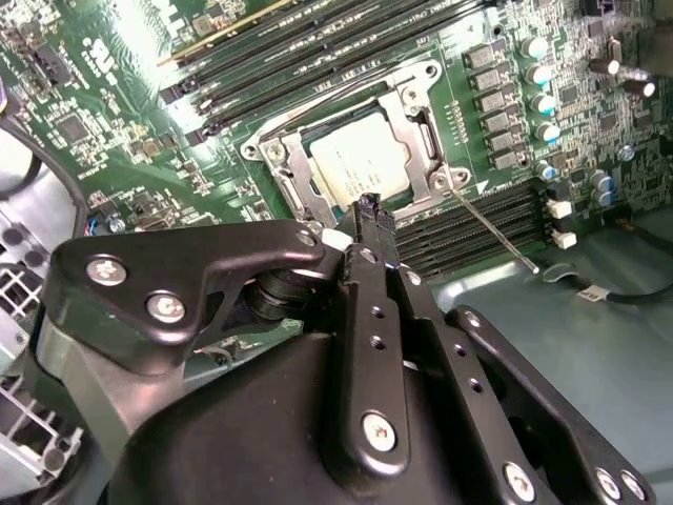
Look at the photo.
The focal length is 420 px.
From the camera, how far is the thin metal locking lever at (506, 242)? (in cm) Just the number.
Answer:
23.2
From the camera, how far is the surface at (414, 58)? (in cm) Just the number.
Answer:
18.7
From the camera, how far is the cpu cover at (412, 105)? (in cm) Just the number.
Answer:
19.5
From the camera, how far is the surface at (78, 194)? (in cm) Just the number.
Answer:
20.7
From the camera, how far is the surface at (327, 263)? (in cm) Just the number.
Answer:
11.9
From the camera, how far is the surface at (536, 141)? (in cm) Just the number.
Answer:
20.9
